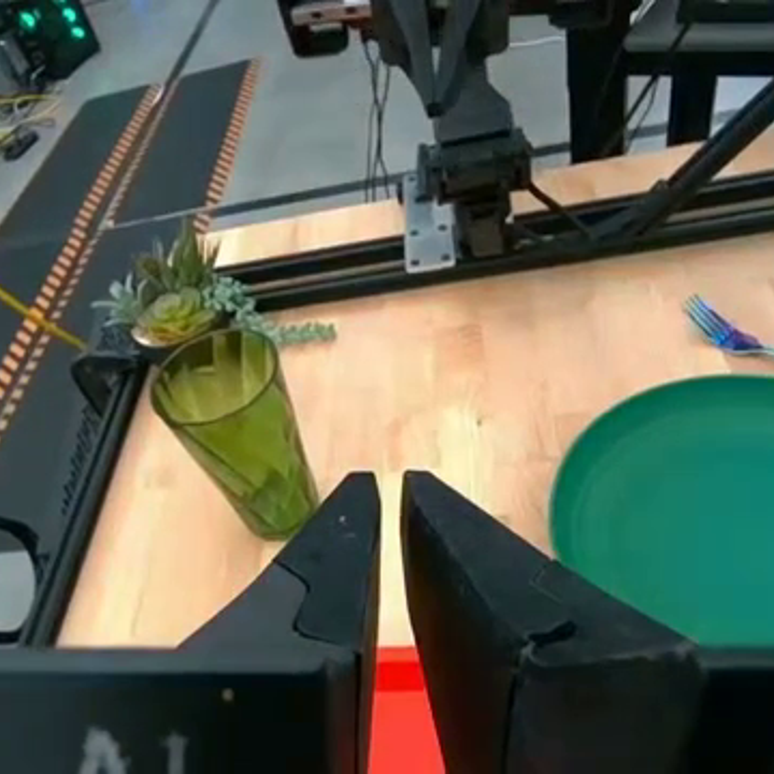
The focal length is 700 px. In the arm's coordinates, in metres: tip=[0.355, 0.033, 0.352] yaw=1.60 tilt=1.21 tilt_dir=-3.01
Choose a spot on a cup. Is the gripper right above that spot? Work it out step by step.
Cup: pixel (261, 482)
Spot straight below the gripper: below the picture
Error right in the picture ≈ -0.128 m
Error up in the picture ≈ 0.262 m
Picture right, in the arm's axes = (cos(yaw), sin(yaw)) = (cos(1.60), sin(1.60)) = (-0.029, 1.000)
Picture up, in the arm's axes = (-sin(yaw), cos(yaw)) = (-1.000, -0.029)
Move = error right · picture right + error up · picture up = -0.128 · (-0.029, 1.000) + 0.262 · (-1.000, -0.029) = (-0.258, -0.136) m
Target = tip + move = (0.355, 0.033) + (-0.258, -0.136) = (0.097, -0.103) m
Distance to move = √((-0.258)² + (-0.136)²) = 0.292 m
Lined up (within 0.02 m)? 0.292 ≥ 0.02, so no
